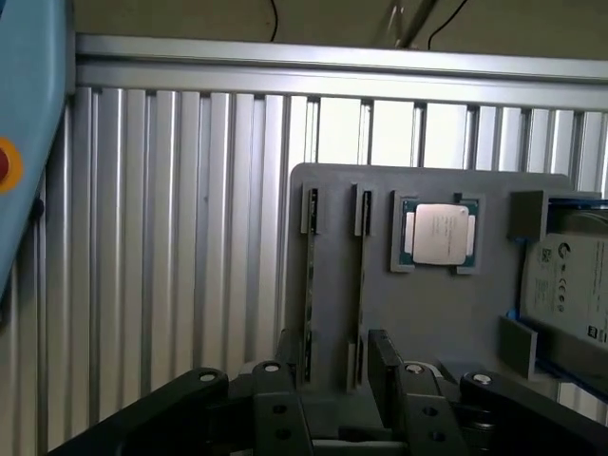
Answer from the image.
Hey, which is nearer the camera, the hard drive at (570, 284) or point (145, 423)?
point (145, 423)
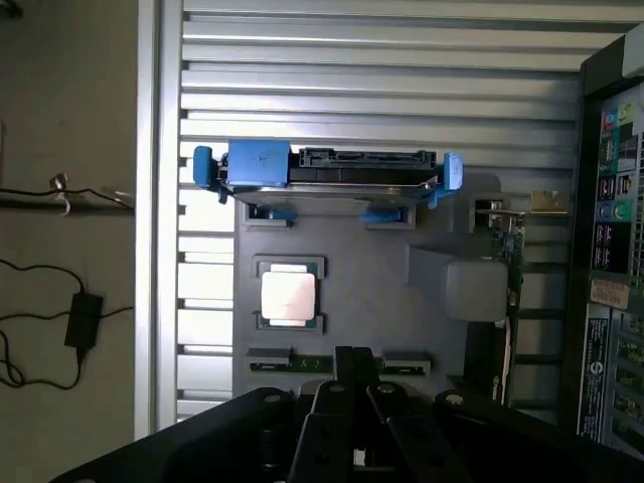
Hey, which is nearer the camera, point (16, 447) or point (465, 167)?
point (465, 167)
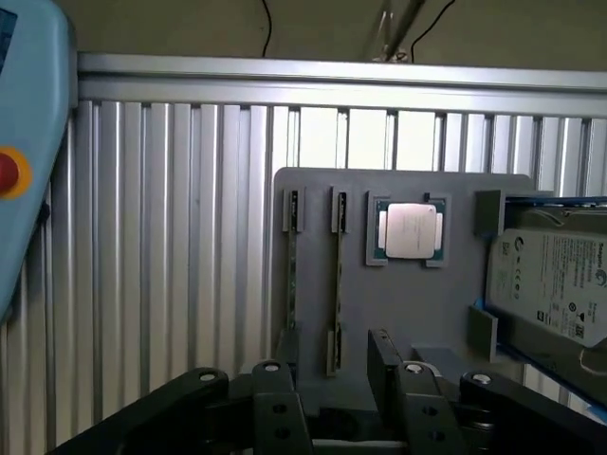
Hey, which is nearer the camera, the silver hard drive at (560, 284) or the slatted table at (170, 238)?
silver hard drive
